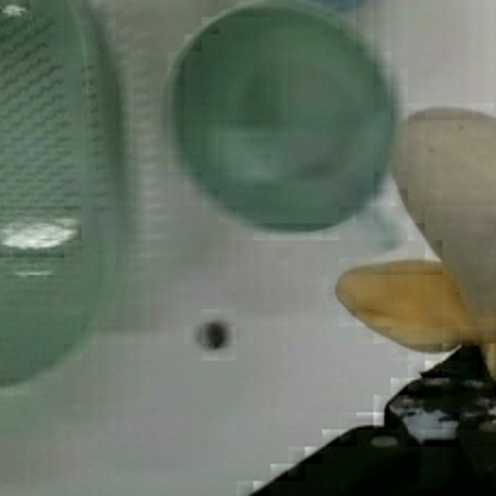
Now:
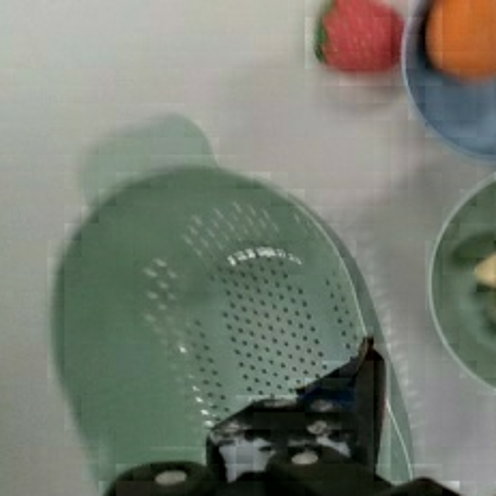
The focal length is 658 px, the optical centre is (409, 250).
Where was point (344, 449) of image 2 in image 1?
on the gripper
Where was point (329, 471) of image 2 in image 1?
on the gripper
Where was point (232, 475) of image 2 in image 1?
on the gripper
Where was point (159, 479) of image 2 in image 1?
on the gripper
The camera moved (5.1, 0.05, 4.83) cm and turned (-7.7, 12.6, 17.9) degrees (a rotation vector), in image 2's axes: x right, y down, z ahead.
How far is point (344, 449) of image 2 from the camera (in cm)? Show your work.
Same point in image 1: it moves with the camera, so can't triangulate
Depth ≈ 10.7 cm
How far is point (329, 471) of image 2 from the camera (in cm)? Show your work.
Same point in image 1: it moves with the camera, so can't triangulate
Depth ≈ 9.8 cm
